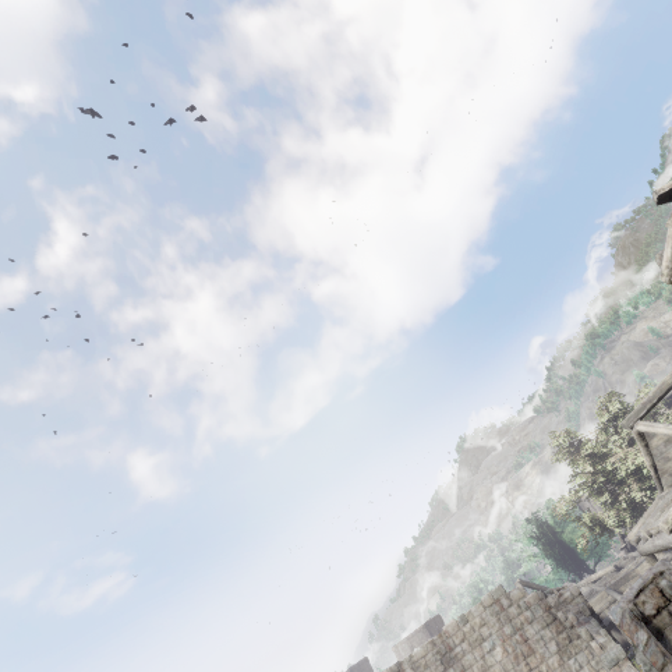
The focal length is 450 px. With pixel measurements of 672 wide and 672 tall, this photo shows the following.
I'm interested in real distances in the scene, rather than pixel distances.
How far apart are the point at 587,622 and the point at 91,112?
65.6 metres

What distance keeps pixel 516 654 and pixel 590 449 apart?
16.0 m

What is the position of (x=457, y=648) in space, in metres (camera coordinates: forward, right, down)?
(18.94, 5.25, 13.14)

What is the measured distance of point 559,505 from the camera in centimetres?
2896

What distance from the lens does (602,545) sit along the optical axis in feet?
138

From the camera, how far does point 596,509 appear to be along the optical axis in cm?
4117

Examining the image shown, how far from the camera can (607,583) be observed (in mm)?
31171

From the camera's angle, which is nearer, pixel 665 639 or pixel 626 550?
pixel 665 639

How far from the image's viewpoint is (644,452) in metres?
17.4

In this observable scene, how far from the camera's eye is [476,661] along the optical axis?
60.9 feet

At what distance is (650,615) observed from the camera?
670 cm

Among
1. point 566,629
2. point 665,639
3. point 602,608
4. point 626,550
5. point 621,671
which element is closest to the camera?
point 665,639

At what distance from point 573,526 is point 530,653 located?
31.2m

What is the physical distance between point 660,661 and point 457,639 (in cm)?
1526

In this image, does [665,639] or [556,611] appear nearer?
[665,639]

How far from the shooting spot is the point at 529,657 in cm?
1808

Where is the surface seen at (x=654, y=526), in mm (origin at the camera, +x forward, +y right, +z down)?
(16436, 12121, 7162)

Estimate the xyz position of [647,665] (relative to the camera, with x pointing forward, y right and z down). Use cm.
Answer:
(635, 453, 475)

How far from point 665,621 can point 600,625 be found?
12.6 metres

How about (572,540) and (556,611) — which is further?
(572,540)

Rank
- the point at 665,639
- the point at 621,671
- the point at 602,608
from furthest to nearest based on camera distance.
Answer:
1. the point at 602,608
2. the point at 621,671
3. the point at 665,639

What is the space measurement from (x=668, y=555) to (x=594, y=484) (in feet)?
28.6

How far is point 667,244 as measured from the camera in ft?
33.1
